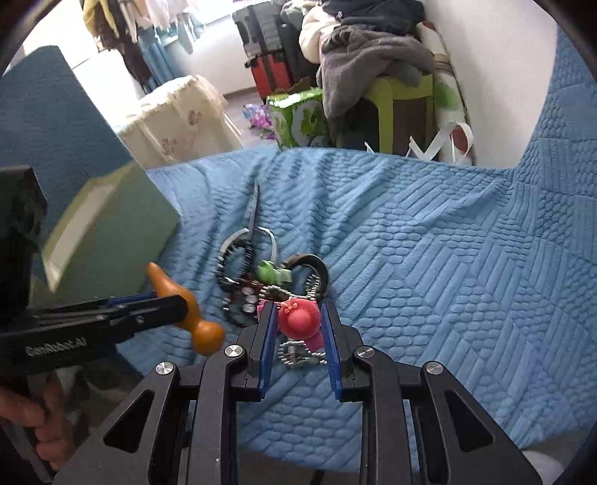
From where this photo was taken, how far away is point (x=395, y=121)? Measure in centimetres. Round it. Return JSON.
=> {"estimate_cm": 48}
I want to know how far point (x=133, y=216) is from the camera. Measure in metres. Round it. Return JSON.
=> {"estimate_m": 0.21}
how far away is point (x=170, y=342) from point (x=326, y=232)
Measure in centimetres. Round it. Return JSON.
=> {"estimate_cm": 19}
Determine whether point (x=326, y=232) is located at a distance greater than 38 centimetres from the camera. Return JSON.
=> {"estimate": false}
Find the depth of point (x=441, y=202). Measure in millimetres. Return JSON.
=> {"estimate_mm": 221}
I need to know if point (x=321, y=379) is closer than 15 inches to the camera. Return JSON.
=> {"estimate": true}
